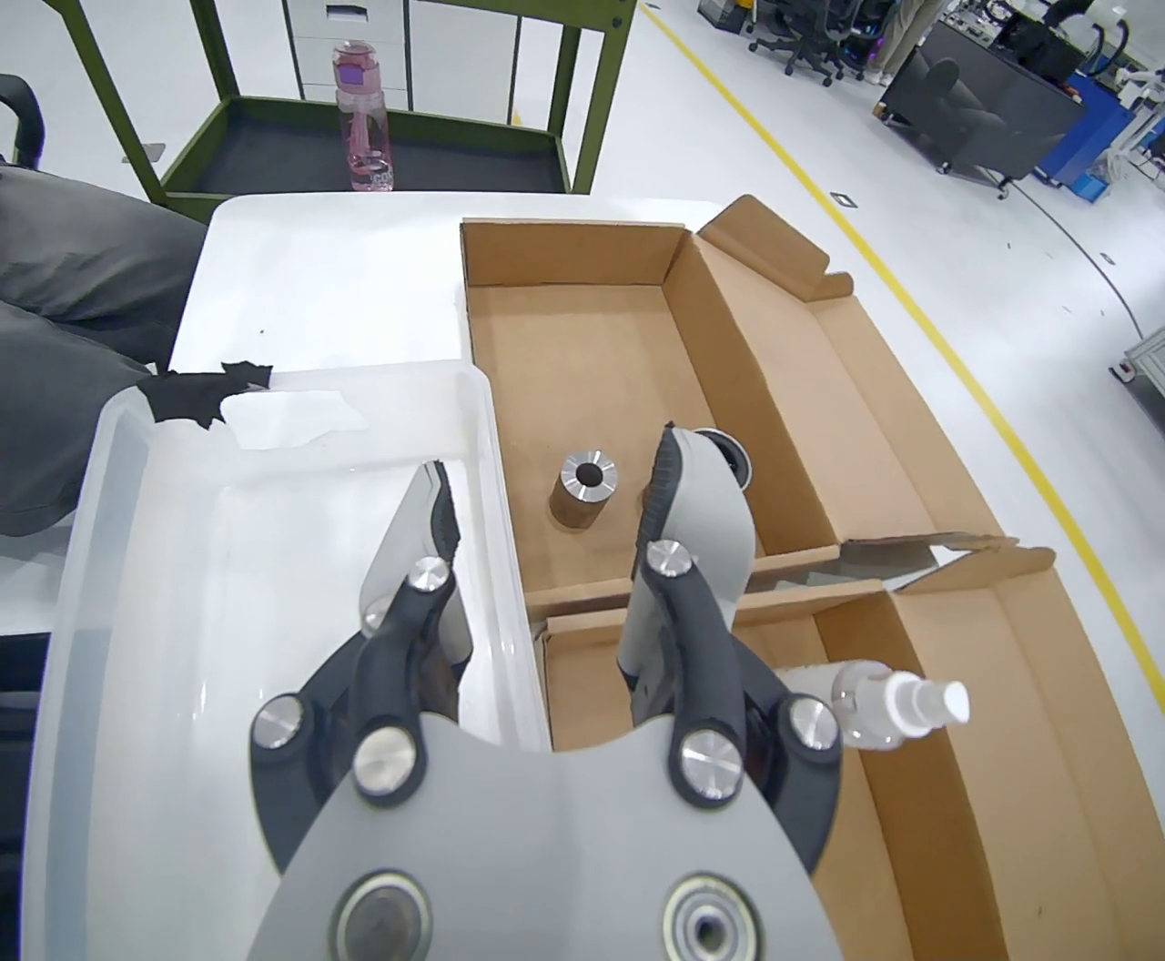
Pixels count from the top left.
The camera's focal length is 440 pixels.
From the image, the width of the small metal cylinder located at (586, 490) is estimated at 3.6 cm.
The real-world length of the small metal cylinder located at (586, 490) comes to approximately 6.0 cm.
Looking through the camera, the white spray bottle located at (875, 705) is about 18.1 cm away.
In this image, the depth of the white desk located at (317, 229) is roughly 43.2 cm.
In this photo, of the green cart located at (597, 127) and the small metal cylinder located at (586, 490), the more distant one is the green cart.
